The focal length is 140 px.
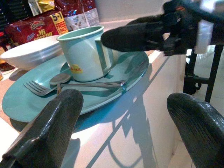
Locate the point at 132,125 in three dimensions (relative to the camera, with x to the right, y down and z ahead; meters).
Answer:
(0.038, 0.082, 0.291)

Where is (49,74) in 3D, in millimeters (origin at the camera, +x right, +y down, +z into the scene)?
(-129, -20, 287)

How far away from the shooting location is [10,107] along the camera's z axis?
0.19 metres

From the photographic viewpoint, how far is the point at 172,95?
98 millimetres

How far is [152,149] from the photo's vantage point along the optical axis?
45.7 centimetres

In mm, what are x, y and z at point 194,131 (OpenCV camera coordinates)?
(41, 24, 72)

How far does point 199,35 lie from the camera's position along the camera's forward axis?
0.14 metres

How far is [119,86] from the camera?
0.617ft

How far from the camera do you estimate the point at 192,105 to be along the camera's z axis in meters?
0.08

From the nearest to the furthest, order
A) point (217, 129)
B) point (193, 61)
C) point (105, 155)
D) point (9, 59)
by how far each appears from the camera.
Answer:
point (217, 129)
point (105, 155)
point (9, 59)
point (193, 61)

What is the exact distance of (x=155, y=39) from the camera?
0.501 ft

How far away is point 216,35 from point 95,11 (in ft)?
1.81

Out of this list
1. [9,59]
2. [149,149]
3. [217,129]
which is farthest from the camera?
[149,149]

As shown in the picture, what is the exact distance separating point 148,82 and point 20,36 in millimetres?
392

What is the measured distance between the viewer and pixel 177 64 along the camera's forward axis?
52.9 cm

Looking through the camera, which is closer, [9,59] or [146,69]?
[146,69]

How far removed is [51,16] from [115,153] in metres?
0.46

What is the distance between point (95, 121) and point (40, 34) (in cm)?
40.1

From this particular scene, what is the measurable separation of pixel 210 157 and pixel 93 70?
0.20 m

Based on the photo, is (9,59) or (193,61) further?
(193,61)

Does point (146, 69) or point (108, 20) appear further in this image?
point (108, 20)

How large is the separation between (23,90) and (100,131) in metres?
0.16

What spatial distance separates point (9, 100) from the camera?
0.673 ft
